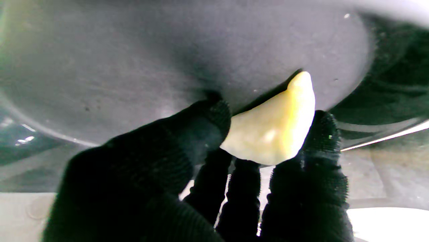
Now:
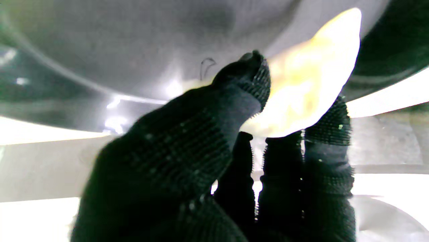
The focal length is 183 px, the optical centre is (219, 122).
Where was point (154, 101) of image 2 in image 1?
hidden
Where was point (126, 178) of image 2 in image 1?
on the gripper
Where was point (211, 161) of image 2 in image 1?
on the gripper
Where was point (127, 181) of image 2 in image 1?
on the gripper
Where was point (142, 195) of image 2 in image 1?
on the gripper
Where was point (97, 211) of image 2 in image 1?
on the gripper
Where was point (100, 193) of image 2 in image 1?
on the gripper
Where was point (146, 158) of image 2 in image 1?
on the gripper
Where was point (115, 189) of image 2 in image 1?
on the gripper
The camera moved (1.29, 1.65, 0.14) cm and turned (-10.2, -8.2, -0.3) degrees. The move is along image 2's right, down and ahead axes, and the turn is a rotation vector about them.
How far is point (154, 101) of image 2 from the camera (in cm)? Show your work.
Same point in image 1: hidden, so can't triangulate
Estimated depth ≈ 18.3 cm
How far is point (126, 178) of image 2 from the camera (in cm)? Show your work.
Same point in image 1: it moves with the camera, so can't triangulate
Estimated depth ≈ 4.7 cm
